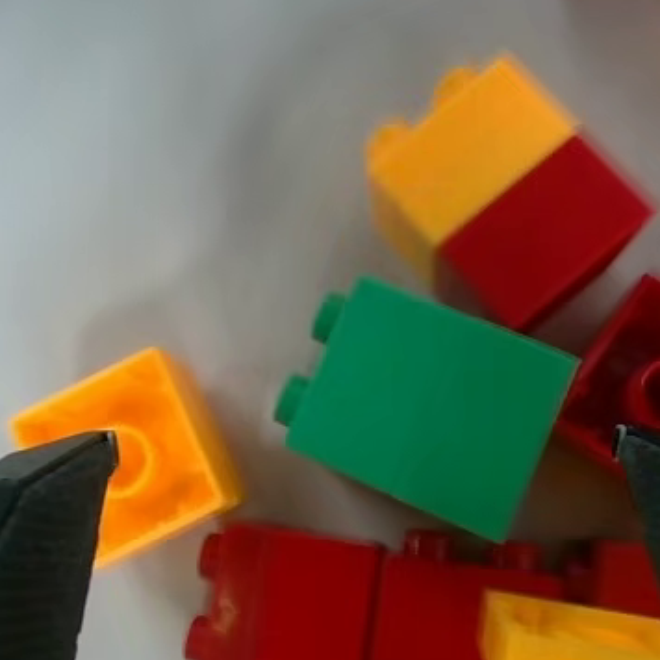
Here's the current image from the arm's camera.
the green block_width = 1.4 inches
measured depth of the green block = 4.3 inches
